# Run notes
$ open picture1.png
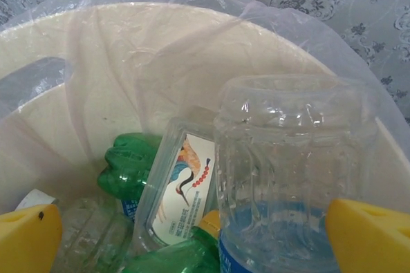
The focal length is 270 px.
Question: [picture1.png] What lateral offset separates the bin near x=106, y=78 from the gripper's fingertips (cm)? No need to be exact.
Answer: left 7

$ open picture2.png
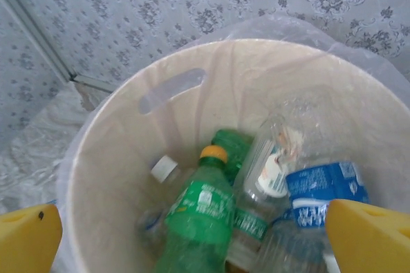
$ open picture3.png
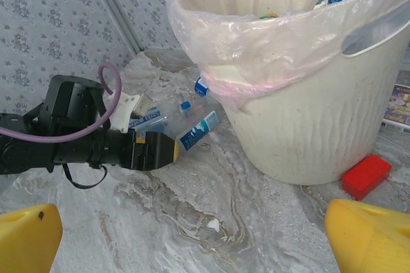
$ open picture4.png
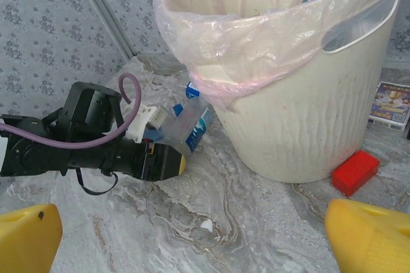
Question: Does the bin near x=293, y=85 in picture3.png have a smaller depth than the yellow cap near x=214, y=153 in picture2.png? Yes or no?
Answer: yes

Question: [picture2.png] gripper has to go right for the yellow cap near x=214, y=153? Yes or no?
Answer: yes

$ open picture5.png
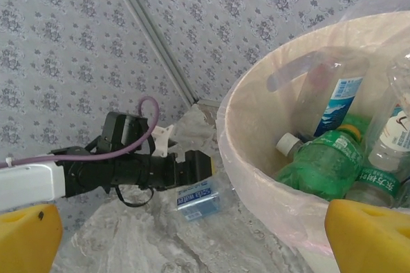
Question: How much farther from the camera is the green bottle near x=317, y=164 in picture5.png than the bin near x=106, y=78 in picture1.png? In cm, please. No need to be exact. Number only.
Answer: 5

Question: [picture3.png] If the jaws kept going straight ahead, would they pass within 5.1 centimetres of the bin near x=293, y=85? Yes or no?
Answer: no

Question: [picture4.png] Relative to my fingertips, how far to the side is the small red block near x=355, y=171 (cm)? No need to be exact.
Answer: right 23

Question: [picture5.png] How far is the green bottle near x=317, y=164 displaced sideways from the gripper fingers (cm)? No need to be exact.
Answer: right 12

